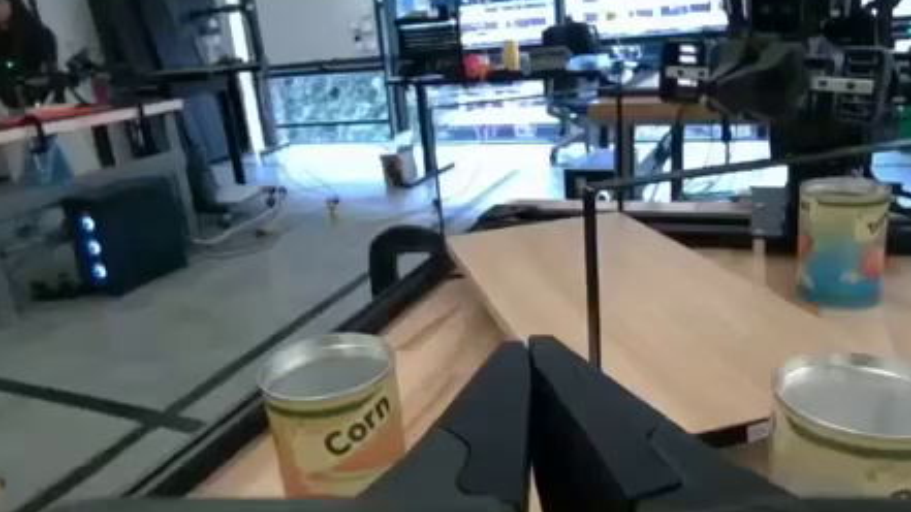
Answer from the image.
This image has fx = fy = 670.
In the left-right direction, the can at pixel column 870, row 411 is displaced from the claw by 153 millimeters right.
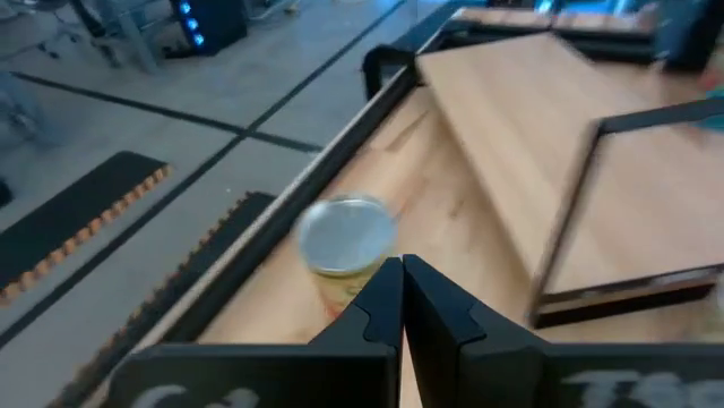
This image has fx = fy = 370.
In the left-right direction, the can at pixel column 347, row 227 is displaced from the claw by 23 millimeters left.
